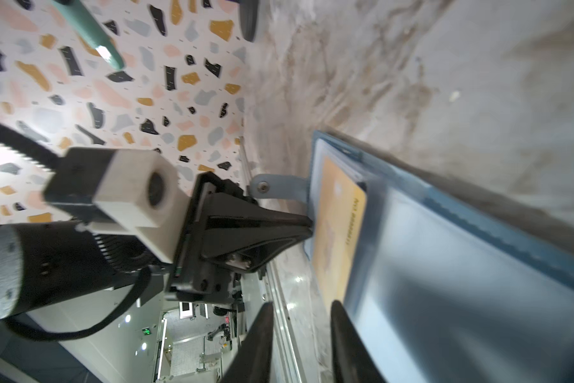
**Question:** If the hand sits mid-frame, which side of it, left or right, has more room to spare because of the holder at pixel (463, 265)? Format: JSON
**Answer:** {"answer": "left"}

**Question:** If someone accidentally deleted half the image and the part of the holder at pixel (463, 265) vanished, which half went, right or left? Format: JSON
**Answer:** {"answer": "right"}

